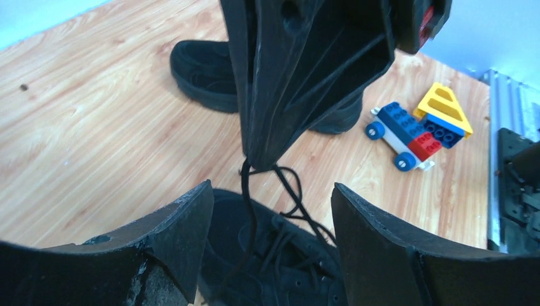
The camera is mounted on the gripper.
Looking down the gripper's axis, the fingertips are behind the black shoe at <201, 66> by 232 millimetres.
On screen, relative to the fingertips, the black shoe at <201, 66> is higher.
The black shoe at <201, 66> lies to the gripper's left.
